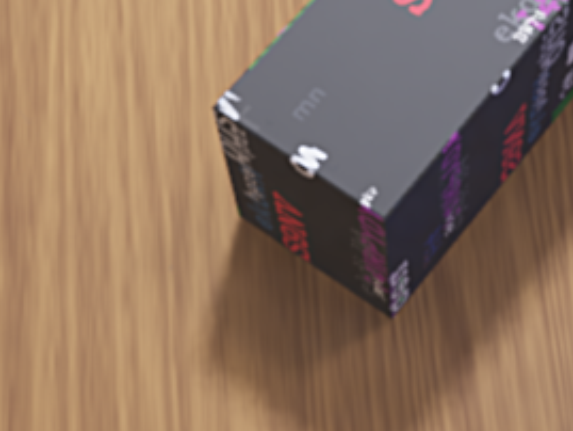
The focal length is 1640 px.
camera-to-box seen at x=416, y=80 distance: 51.9 centimeters
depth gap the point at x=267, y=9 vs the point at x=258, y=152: 10.2 centimeters
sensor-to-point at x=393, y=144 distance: 50.9 centimeters
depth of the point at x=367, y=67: 52.3 centimeters
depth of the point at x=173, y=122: 60.7 centimeters
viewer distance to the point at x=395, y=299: 55.2 centimeters
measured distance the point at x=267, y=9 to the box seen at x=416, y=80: 12.3 centimeters
